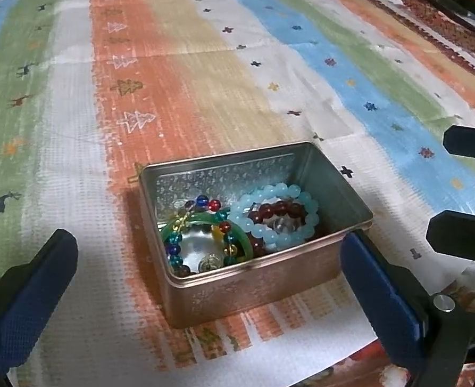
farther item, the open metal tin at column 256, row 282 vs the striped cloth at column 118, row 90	The striped cloth
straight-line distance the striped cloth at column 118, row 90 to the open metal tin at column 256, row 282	11.8 in
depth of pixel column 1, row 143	11.2 in
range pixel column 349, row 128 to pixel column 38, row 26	21.7 in
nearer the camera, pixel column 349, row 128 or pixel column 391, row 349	Pixel column 391, row 349
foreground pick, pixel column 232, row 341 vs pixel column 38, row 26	Pixel column 232, row 341
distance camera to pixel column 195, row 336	8.2 in
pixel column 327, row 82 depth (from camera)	18.0 in
